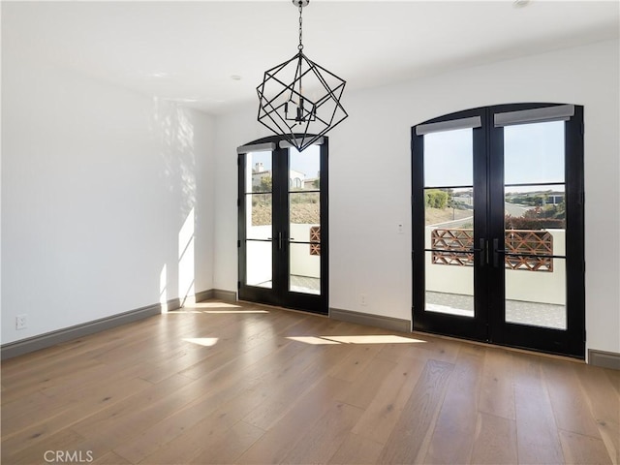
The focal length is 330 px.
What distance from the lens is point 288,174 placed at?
4.70 m

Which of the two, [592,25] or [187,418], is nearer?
[187,418]

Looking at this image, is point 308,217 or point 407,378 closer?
point 407,378

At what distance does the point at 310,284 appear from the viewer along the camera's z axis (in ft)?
15.1

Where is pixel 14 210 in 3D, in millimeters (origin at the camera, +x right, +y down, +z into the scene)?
(-2823, -208, 3125)

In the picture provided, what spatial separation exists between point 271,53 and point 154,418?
3.20 m

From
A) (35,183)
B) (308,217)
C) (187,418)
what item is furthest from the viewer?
(308,217)

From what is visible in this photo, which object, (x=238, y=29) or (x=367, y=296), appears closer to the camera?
(x=238, y=29)

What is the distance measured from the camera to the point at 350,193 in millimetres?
4176

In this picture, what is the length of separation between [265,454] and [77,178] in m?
3.44

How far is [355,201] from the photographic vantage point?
415 cm

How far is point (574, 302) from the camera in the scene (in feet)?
10.1

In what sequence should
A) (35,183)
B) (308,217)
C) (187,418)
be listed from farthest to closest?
(308,217), (35,183), (187,418)

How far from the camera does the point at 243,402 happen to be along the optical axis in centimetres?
238

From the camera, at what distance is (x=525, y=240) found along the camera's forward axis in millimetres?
3283

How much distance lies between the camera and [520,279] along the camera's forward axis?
3.32 meters

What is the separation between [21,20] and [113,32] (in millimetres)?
660

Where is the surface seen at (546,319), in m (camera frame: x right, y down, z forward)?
(2.33, 0.85, 3.23)

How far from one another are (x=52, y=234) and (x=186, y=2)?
266cm

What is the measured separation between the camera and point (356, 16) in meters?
2.60

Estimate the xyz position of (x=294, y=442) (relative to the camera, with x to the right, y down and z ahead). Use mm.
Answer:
(-90, 1262, 1972)

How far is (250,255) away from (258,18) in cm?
329

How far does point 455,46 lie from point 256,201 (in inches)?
126
